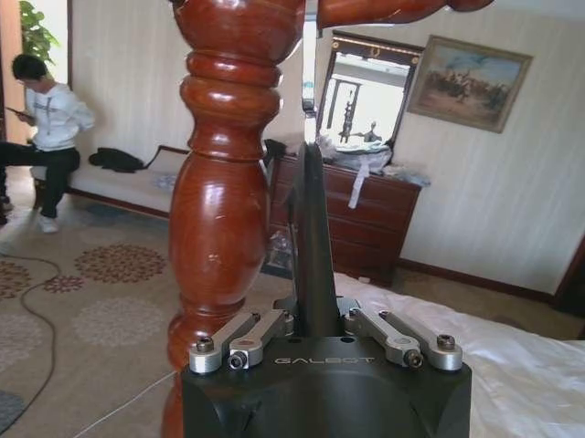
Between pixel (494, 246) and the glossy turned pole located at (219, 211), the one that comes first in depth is the glossy turned pole located at (219, 211).
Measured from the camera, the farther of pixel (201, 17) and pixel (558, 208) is pixel (558, 208).
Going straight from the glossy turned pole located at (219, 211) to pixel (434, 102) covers 10.5 ft.
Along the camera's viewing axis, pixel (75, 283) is 7.2 ft out.
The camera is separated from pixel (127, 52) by 10.8 ft.
